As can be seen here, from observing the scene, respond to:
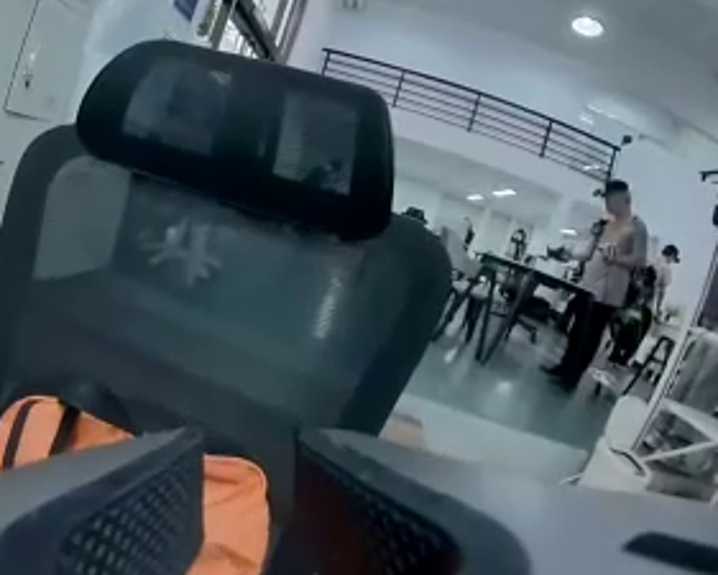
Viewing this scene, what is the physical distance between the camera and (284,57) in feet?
16.732

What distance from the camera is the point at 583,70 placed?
5.320 metres

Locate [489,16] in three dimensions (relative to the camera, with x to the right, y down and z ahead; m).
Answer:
(2.227, -4.069, 5.267)

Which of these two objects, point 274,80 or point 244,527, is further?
point 274,80

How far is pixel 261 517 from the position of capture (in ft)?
0.914

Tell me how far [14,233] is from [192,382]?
27.6 cm

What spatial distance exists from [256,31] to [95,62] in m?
3.685

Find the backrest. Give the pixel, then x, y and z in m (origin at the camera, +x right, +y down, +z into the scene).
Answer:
(210,261), at (-0.158, -0.026, 0.393)

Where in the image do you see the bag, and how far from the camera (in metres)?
(215, 532), 0.256 metres

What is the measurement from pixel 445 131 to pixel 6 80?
210.37 inches

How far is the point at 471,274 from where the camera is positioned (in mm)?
3005

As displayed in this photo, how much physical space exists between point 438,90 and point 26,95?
5367 mm

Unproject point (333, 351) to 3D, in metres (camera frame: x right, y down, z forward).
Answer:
(-0.026, 0.068, 0.414)

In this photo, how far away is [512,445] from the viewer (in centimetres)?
201.3

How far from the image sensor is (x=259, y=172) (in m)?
0.377

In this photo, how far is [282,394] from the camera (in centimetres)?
39.6

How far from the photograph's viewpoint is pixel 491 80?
17.331 ft

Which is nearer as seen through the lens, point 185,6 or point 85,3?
point 85,3

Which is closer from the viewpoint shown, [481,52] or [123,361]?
[123,361]
